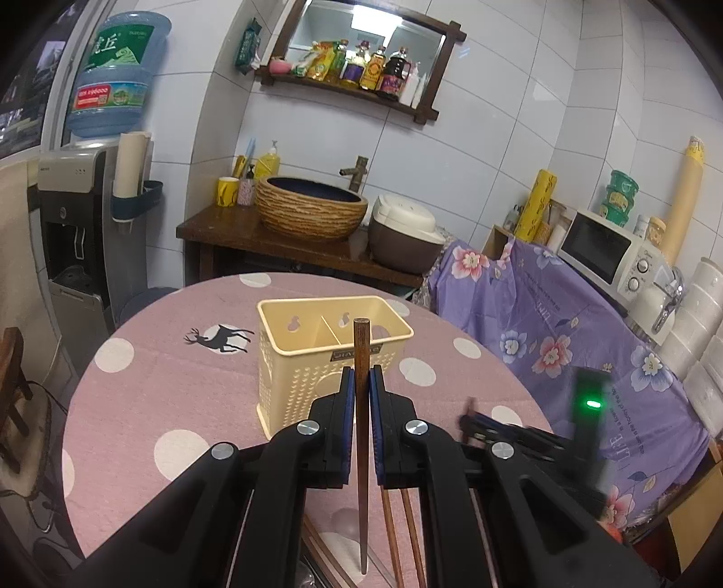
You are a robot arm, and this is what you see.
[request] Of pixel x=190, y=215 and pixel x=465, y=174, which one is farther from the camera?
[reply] pixel x=465, y=174
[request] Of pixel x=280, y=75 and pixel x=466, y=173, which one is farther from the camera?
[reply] pixel x=466, y=173
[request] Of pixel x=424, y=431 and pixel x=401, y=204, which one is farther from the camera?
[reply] pixel x=401, y=204
